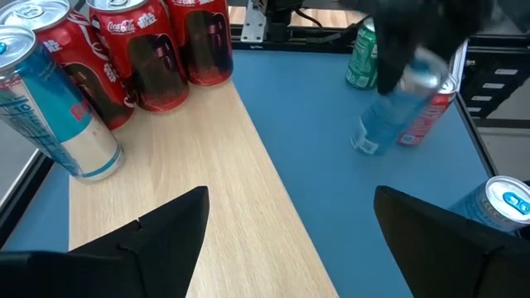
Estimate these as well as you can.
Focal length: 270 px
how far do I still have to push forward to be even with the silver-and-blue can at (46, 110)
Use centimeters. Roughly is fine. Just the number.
9
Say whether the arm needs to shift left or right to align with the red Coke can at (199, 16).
left
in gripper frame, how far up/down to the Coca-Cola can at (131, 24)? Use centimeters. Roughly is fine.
up: 8
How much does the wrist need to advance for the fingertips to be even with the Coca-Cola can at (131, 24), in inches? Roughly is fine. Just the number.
6
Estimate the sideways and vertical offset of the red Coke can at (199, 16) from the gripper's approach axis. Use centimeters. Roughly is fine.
left: 8 and up: 9
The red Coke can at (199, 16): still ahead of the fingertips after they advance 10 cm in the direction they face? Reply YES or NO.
YES
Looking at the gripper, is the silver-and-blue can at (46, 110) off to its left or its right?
left
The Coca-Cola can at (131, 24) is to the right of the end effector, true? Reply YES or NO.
NO
